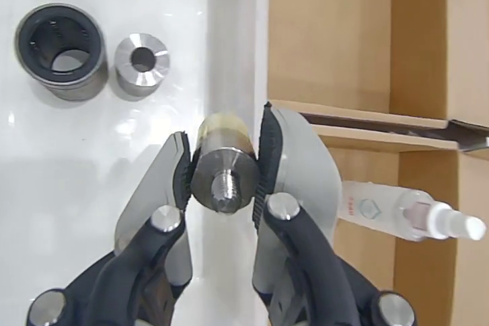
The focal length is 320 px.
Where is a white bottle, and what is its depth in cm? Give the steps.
Location: (410, 214)
Endpoints: (408, 239), (417, 190)
Apparent size = √((417 - 408)² + (239 - 190)²) = 50 px
Real size ≈ 3.8 cm
Distance from the camera = focal length · real size / apparent size = 320 · 3.8 / 50 = 24.3 cm
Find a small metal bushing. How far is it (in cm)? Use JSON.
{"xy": [57, 42], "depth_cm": 23.2}
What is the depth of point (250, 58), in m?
0.217
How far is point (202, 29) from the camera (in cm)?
29.8
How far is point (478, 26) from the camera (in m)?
0.395
